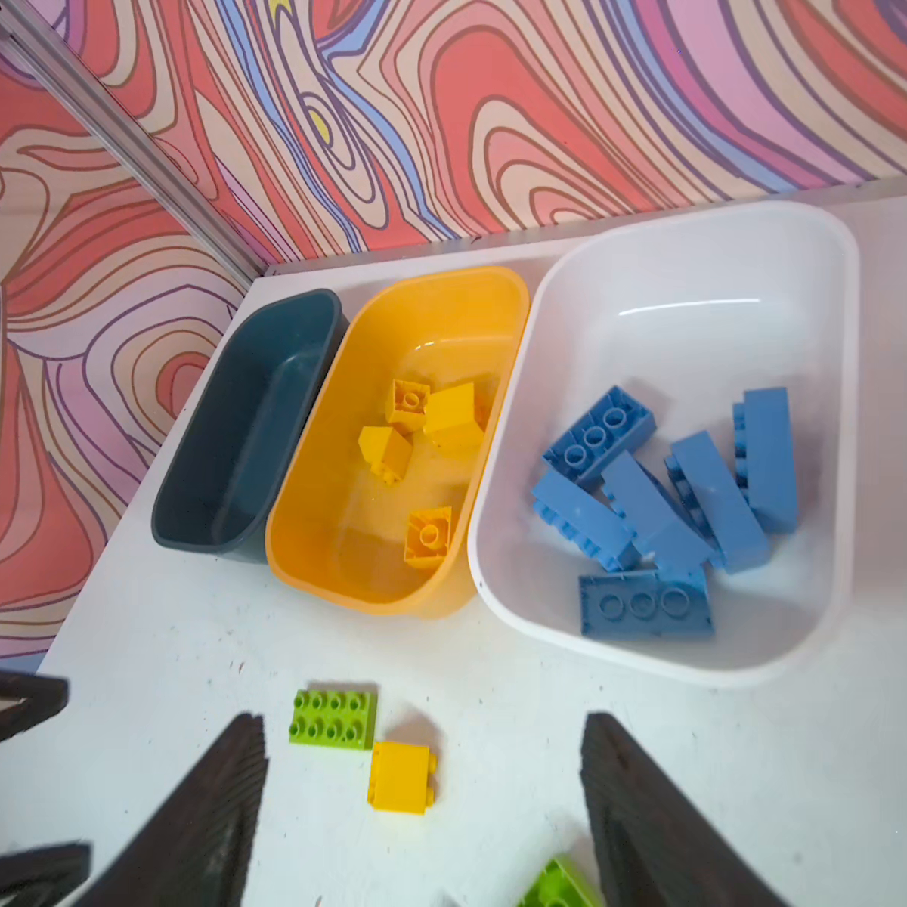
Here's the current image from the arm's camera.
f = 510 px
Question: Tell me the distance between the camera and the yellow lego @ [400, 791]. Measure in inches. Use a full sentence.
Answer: The estimated depth of the yellow lego @ [400, 791] from the camera is 11.2 inches.

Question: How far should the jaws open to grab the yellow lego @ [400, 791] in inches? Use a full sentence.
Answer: The breadth of the yellow lego @ [400, 791] is about 1.3 inches.

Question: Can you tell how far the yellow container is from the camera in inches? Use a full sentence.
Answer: Looking through the camera, the yellow container is about 17.6 inches away.

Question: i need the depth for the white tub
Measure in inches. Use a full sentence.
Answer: The camera is separated from the white tub by 13.4 inches.

